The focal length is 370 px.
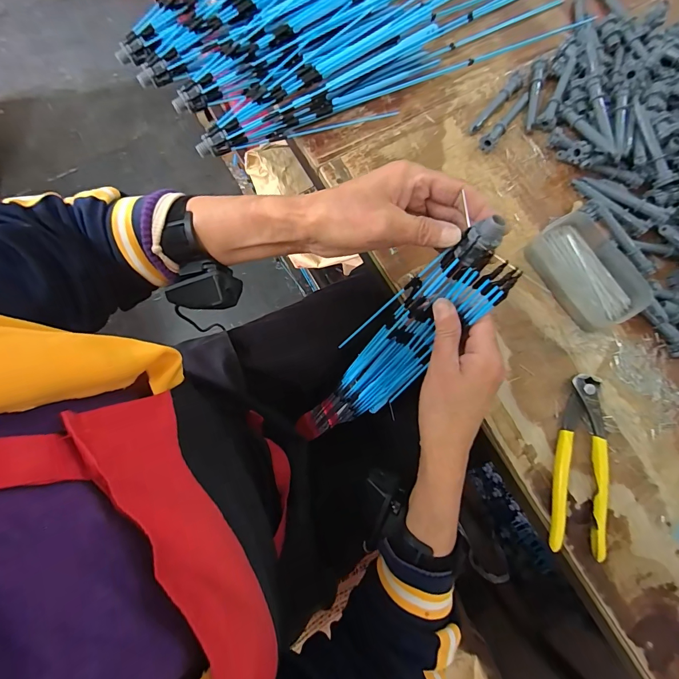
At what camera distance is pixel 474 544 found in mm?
1016

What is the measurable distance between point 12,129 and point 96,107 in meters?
0.33

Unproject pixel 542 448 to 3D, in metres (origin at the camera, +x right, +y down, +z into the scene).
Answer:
(0.203, 0.109, 0.364)

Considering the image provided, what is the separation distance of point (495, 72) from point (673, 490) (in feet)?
1.69

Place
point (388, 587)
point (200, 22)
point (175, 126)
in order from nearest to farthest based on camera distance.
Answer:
point (388, 587), point (200, 22), point (175, 126)

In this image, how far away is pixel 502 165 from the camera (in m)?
0.43

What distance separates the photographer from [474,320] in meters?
0.29

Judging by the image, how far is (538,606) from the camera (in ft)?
2.93

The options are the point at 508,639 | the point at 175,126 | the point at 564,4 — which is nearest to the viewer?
the point at 564,4

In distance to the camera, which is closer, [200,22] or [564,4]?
[200,22]

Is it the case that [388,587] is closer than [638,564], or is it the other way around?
[388,587]

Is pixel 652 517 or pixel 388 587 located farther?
pixel 652 517

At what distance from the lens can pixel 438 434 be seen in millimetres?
287

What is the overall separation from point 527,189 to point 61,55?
198.5 centimetres

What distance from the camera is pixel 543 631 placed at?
2.840 ft

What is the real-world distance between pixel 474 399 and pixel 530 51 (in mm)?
483

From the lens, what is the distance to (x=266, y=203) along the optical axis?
0.28 meters

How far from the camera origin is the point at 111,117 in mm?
1409

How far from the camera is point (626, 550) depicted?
345 mm

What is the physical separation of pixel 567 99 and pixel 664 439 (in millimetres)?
396

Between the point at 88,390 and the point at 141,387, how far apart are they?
44mm

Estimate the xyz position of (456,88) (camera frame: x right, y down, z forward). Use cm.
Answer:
(14.7, -31.4, 45.7)

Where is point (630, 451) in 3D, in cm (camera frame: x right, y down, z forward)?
(29.1, 11.2, 36.6)
